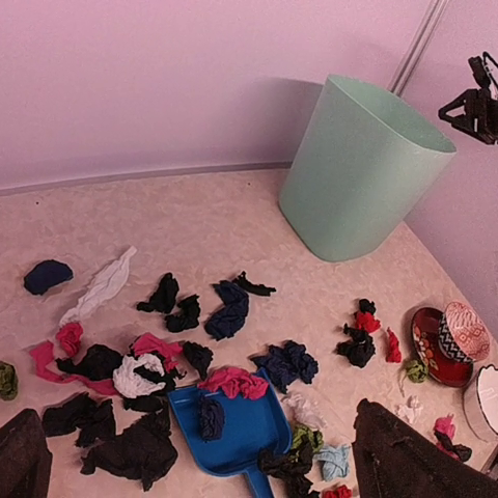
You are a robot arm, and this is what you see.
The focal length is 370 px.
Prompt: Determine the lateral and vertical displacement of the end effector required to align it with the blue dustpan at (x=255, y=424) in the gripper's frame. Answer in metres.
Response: 0.067 metres right / 0.257 metres down.

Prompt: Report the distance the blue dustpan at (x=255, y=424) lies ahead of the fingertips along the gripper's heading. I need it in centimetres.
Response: 19.1 centimetres.

